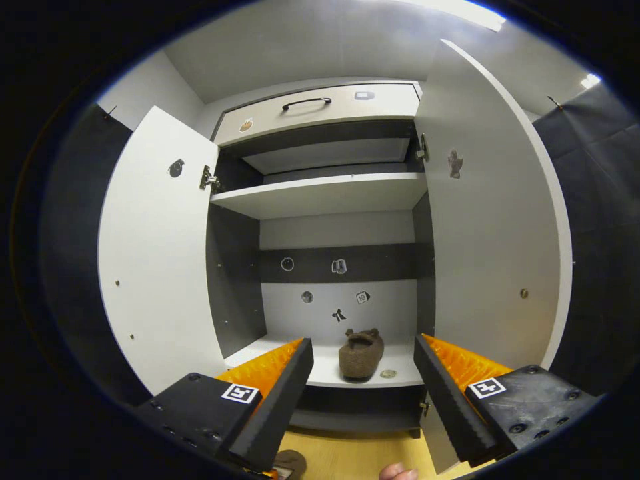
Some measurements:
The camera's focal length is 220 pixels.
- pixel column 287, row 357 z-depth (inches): 4.5
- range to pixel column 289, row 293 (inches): 26.6
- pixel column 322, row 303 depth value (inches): 25.3
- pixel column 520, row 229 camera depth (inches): 4.1
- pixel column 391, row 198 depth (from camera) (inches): 19.7
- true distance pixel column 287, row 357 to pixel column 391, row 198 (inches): 18.8
